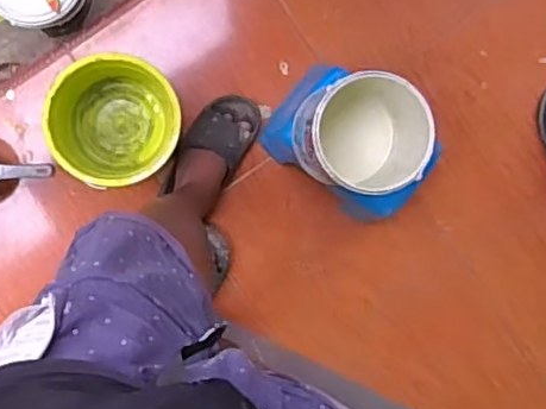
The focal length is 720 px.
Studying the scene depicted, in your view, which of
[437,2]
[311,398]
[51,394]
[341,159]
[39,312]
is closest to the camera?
[51,394]

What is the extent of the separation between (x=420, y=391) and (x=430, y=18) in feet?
2.64

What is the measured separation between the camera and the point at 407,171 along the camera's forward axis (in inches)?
46.15

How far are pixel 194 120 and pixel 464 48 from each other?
23.45 inches

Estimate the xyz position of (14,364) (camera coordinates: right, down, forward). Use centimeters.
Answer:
(-18.7, 11.4, 51.1)

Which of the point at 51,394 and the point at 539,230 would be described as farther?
the point at 539,230

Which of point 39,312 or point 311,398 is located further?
point 311,398

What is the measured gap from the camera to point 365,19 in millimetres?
1532

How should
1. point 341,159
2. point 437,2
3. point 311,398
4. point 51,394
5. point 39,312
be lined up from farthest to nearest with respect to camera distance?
point 437,2
point 341,159
point 311,398
point 39,312
point 51,394

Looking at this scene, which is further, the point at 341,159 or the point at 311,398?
the point at 341,159

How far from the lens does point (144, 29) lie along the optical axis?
1.42m

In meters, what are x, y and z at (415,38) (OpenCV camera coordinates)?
(0.298, -0.356, 1.543)

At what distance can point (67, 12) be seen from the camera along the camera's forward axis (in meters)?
1.26

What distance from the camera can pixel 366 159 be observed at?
4.432ft

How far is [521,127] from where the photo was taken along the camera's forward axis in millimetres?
1560

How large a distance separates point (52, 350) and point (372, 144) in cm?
90.2

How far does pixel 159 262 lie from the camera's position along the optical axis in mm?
706

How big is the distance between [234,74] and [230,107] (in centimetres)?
7.9

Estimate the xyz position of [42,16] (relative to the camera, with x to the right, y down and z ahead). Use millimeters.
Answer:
(-422, -343, 1248)

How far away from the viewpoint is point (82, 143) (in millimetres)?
1393

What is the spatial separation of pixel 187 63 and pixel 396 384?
82.9 centimetres

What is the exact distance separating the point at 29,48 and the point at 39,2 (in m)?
0.21

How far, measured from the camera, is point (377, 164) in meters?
1.34
